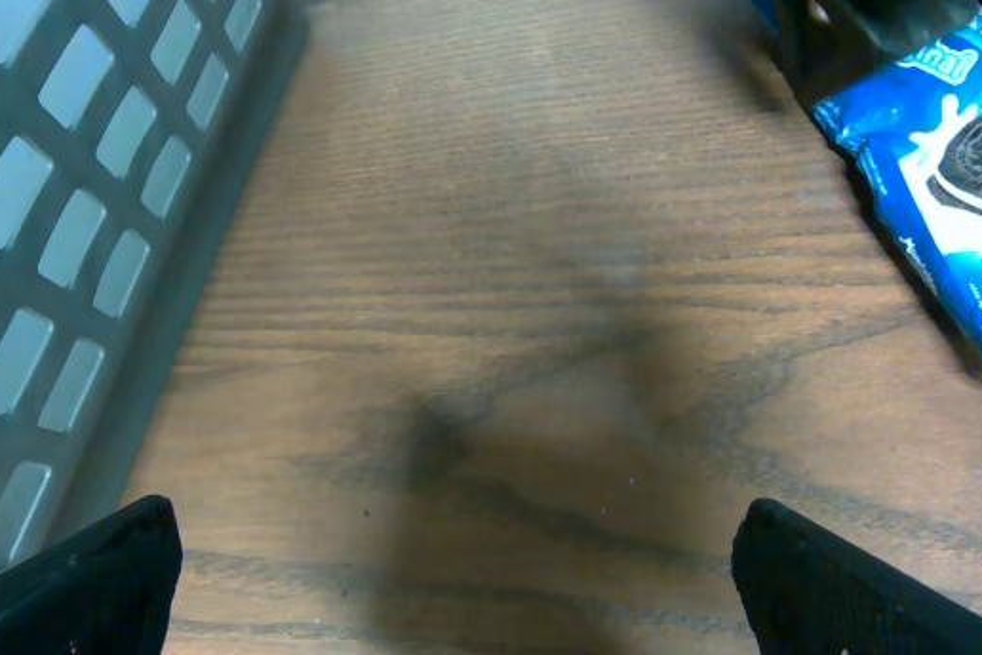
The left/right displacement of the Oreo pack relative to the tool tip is 5.6 inches right.
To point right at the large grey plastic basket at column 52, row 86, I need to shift 3.8 inches left and 2.2 inches up.
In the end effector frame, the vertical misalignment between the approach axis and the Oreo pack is 1.7 inches up.
